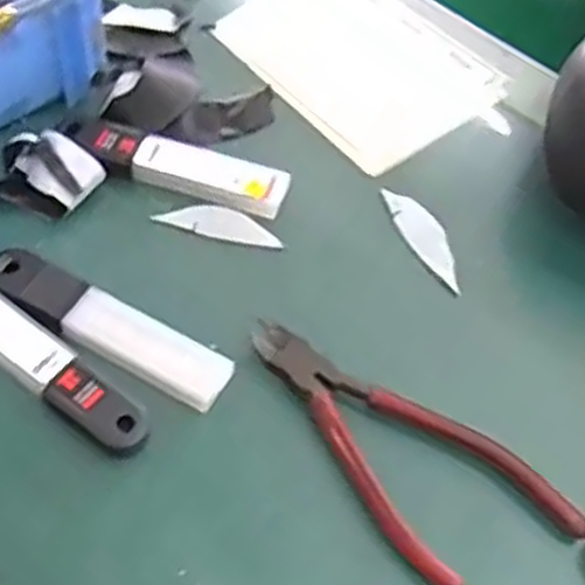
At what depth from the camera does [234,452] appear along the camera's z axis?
39.1cm

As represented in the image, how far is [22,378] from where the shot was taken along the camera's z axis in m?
0.40

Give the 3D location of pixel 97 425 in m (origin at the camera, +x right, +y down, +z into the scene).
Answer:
(-0.085, 0.058, 0.385)

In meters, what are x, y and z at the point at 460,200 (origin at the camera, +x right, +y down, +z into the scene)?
(0.086, -0.048, 0.484)

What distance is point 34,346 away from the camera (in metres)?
0.40

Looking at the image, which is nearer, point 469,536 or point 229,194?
point 469,536

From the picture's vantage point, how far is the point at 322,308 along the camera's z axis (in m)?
0.44

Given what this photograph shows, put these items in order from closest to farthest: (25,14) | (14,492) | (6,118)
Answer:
(14,492) < (25,14) < (6,118)

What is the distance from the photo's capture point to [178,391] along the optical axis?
0.40 meters

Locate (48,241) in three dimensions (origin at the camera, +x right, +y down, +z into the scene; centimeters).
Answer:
(-12.5, -2.6, 45.1)

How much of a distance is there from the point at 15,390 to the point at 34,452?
30mm

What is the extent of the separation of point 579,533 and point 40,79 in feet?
1.15

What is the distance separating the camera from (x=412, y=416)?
0.41 meters

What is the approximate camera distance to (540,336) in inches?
17.78

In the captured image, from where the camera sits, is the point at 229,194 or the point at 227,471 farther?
the point at 229,194

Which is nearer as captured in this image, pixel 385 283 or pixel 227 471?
pixel 227 471

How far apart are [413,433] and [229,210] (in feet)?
0.49

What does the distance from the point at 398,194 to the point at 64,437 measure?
0.22 m

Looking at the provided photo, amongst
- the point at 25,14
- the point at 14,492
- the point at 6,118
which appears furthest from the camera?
the point at 6,118

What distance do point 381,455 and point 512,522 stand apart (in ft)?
0.19

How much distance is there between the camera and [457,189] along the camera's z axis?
19.24 inches

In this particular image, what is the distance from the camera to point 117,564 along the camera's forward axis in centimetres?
35.8

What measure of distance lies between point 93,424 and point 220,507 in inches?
2.56
